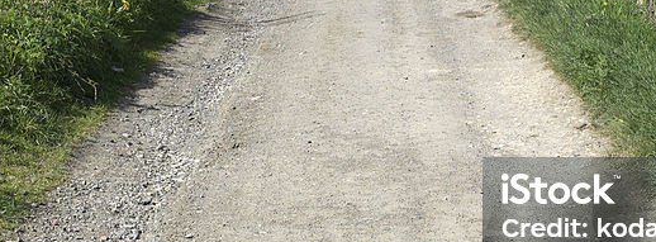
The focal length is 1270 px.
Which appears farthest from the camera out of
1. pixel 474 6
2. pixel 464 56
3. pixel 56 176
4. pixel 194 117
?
pixel 474 6

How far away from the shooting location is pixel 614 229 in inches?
275

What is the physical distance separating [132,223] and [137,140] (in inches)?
76.9

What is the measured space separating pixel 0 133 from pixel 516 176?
3.59 meters

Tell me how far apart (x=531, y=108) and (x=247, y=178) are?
2583 millimetres

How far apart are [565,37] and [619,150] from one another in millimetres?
3072

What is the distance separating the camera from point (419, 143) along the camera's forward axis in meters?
8.96

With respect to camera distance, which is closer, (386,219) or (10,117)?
(386,219)

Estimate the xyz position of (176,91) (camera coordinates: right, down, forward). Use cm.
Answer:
(-131, -25, 1099)

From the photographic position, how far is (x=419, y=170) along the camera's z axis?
27.3 feet

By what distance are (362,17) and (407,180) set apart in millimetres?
6718

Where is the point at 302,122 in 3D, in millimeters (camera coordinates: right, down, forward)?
(-199, 10, 9741)

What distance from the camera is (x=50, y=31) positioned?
10.7 metres

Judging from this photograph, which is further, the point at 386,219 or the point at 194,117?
the point at 194,117

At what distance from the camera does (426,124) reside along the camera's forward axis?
9.49 meters

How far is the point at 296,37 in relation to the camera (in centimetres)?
1344

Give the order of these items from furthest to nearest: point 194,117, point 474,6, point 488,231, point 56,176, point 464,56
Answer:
point 474,6
point 464,56
point 194,117
point 56,176
point 488,231

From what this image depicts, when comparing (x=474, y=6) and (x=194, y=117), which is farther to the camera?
(x=474, y=6)

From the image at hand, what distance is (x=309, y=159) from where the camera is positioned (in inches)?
343

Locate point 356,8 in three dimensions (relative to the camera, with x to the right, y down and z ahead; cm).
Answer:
(35, -137, 1535)

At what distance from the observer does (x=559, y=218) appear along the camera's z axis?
7220mm

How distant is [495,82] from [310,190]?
3.28 m

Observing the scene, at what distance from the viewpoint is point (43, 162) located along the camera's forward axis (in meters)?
8.63
